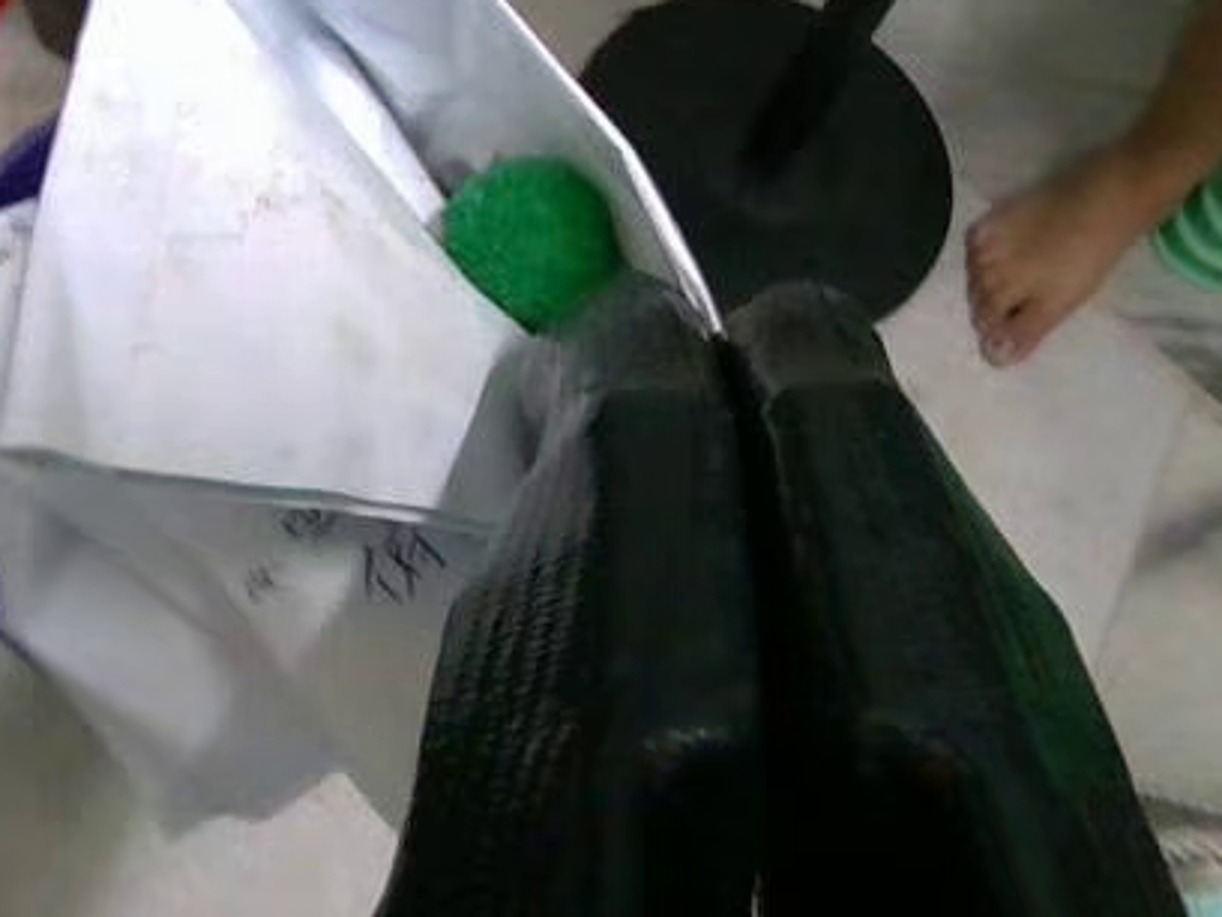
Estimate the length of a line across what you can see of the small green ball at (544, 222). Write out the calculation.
Actual size ≈ 1.5 cm
Endpoints: (474, 287), (591, 180)
Size in pixels = sqrt((591 - 474)^2 + (287 - 180)^2) = 159 px
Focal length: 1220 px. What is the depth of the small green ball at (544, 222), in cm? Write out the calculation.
Depth = focal length * actual size / size in pixels = 1220 * 1.5 / 159 = 11.5 cm
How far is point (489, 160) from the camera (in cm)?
12.1
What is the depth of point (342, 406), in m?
0.107
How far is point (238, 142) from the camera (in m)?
0.111
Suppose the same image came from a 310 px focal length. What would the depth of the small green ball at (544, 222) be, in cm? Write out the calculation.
Depth = focal length * actual size / size in pixels = 310 * 1.5 / 159 = 2.9 cm
